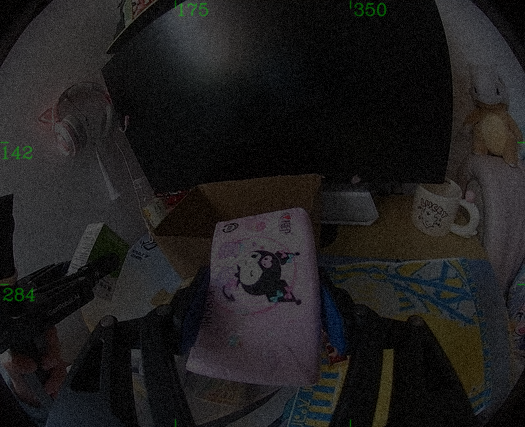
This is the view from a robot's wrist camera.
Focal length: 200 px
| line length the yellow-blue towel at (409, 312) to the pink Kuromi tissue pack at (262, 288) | 8.5 in. |
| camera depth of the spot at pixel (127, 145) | 16.8 in. |
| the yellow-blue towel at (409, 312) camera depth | 7.1 in. |
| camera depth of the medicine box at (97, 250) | 6.1 in. |
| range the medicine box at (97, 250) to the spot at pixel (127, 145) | 15.8 in. |
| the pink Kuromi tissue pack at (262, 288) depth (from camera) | 3.7 in. |
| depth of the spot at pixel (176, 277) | 13.3 in. |
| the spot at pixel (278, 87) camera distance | 9.2 in. |
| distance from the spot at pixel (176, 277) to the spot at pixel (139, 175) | 12.0 in. |
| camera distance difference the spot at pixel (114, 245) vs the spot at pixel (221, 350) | 3.9 in. |
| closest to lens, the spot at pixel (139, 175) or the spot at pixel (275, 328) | The spot at pixel (275, 328). |
